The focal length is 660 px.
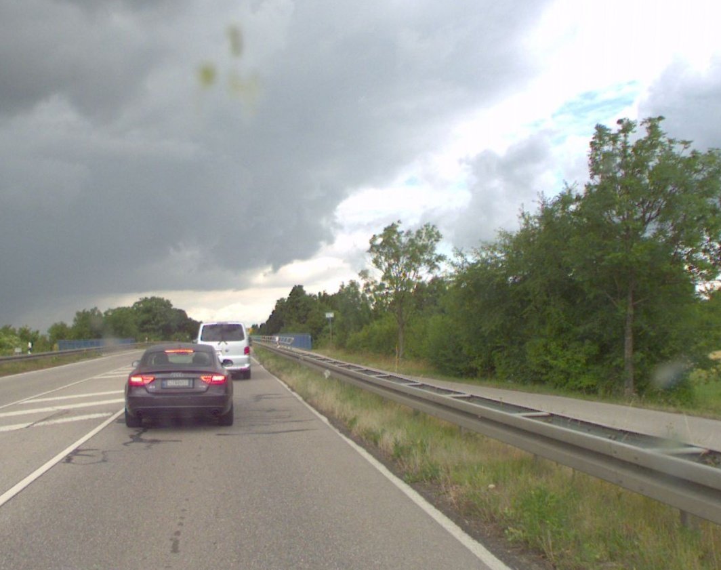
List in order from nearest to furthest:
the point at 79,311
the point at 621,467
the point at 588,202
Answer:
the point at 621,467, the point at 588,202, the point at 79,311

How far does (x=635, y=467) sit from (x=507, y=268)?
14.6 meters

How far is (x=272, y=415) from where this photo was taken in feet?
40.1

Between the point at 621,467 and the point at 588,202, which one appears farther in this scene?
the point at 588,202

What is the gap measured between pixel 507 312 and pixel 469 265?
169 cm

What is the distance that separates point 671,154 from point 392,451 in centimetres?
1085

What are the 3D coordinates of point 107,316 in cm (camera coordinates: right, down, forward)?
(-2992, 361, 7291)

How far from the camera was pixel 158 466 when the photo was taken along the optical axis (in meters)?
7.20

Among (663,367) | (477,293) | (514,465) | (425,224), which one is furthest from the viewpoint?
(425,224)

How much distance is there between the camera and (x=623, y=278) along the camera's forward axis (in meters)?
17.3

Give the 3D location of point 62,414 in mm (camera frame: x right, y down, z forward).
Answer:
(-5948, 2534, 12059)

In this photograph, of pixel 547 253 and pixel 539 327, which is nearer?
pixel 547 253

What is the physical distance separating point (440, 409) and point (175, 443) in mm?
3601

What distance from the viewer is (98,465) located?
23.7 feet

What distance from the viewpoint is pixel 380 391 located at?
11.2 meters

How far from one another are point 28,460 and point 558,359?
1371cm

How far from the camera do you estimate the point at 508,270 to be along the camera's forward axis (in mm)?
19027

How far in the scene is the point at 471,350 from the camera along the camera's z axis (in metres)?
22.1

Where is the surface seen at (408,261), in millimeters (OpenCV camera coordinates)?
(1807, -997, 30860)

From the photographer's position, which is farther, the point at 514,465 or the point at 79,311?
the point at 79,311

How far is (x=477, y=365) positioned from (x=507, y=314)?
232 cm

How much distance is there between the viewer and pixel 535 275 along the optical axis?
17.8m

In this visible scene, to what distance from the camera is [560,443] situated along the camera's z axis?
5587 mm
